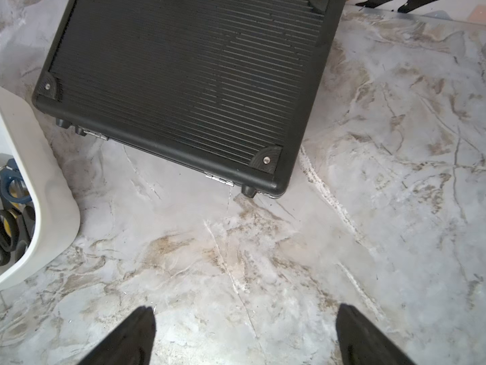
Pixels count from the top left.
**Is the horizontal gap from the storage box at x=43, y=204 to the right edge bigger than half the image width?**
yes

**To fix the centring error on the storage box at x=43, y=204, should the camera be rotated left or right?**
left

